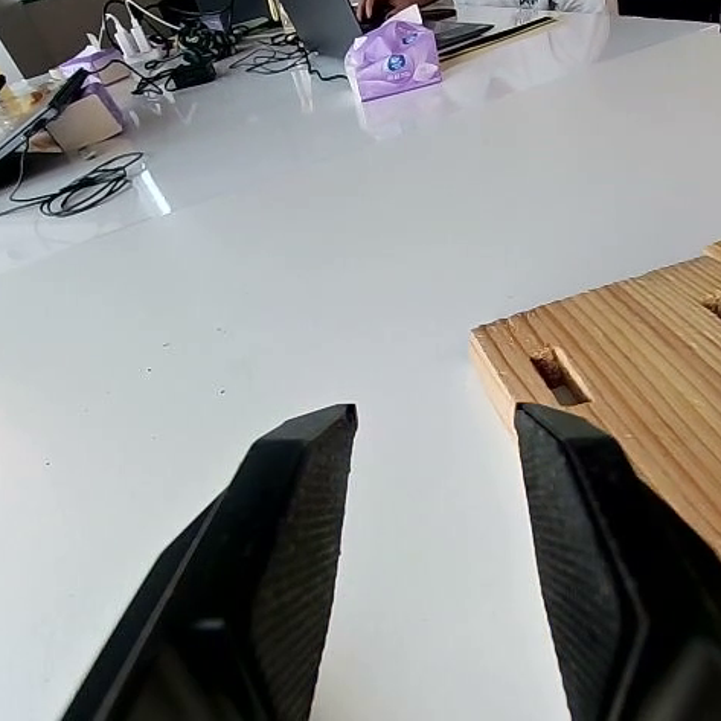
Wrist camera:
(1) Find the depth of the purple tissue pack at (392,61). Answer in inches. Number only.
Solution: 24.0
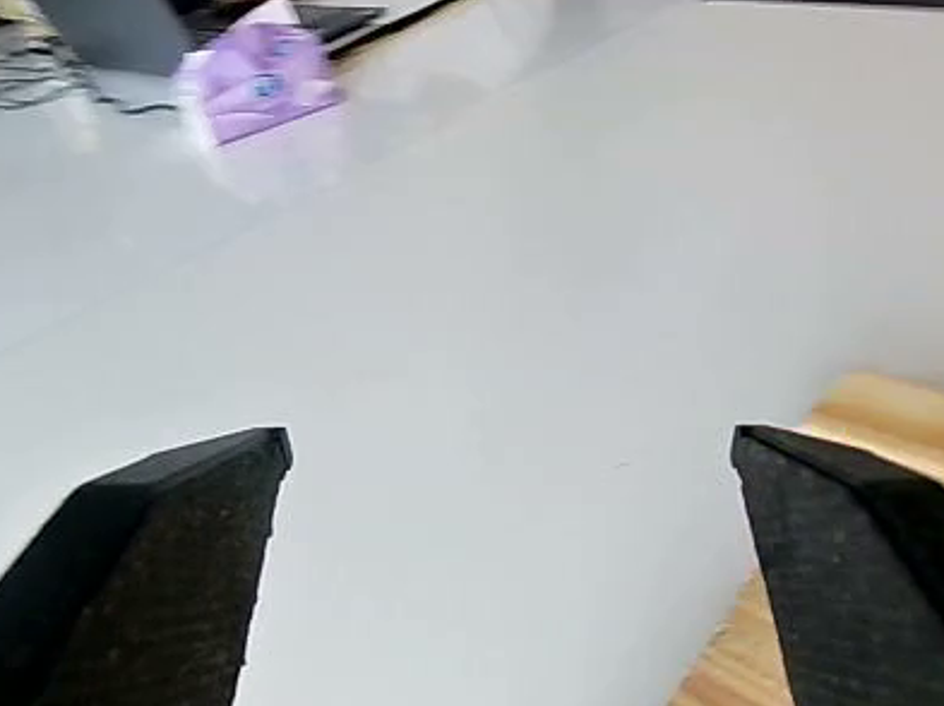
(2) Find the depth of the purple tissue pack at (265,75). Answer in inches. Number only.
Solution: 24.0
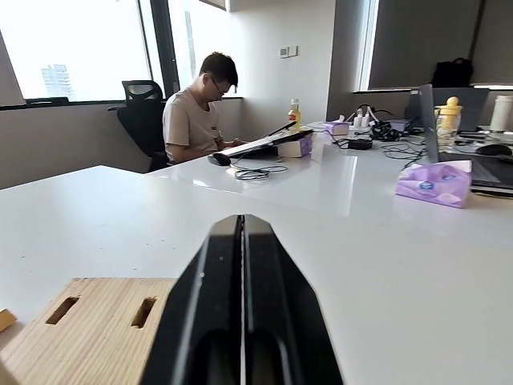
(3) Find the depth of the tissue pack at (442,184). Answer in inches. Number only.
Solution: 18.6
